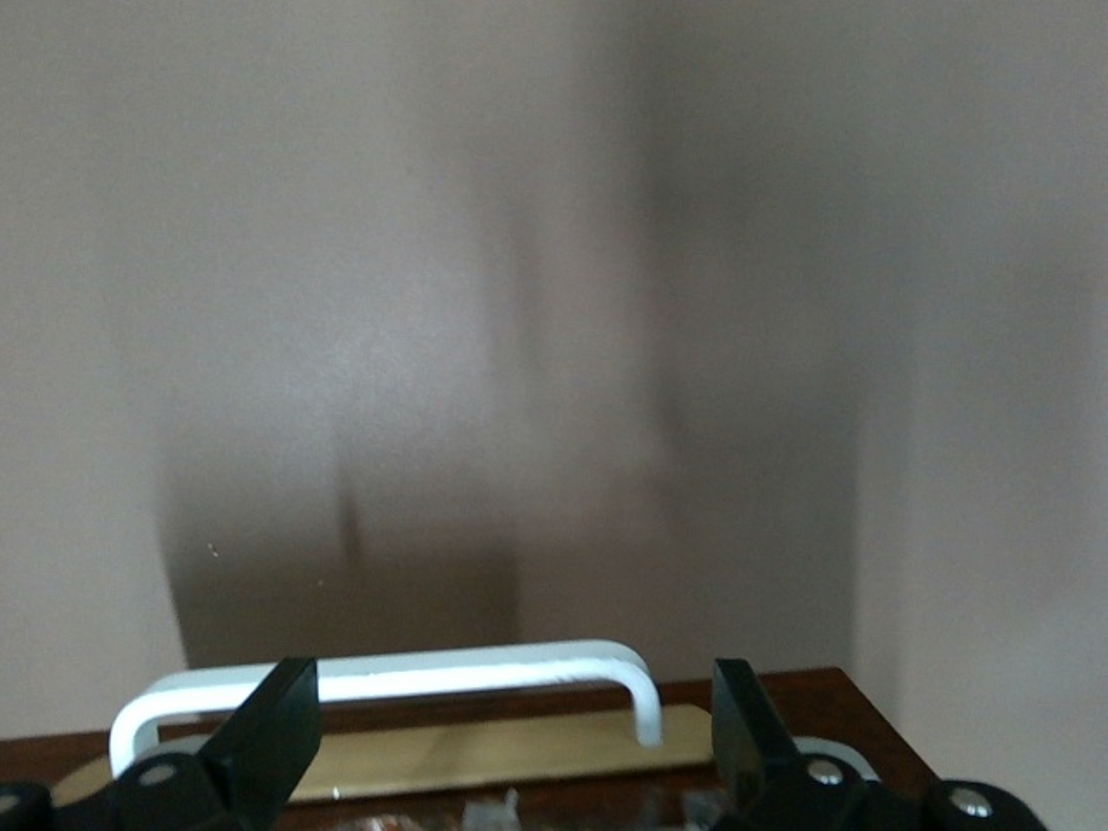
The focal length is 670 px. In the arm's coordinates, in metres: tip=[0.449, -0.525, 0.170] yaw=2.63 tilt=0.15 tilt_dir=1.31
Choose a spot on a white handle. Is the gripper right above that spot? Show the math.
White handle: pixel (566, 662)
Spot straight below the gripper: (524, 463)
Offset right in the picture ≈ 0.014 m
Offset up in the picture ≈ -0.023 m
Picture right, in the arm's axes = (cos(yaw), sin(yaw)) = (cos(2.63), sin(2.63)) = (-0.872, 0.490)
Picture up, in the arm's axes = (-sin(yaw), cos(yaw)) = (-0.490, -0.872)
Move = offset right * picture right + offset up * picture up = 0.014 * (-0.872, 0.490) + (-0.023) * (-0.490, -0.872) = (-0.001, 0.027) m
Target = tip + move = (0.449, -0.525) + (-0.001, 0.027) = (0.448, -0.498) m
Distance to move = sqrt((-0.001)^2 + 0.027^2) = 0.027 m
Lined up (within 0.02 m)? 0.027 >= 0.02, so no
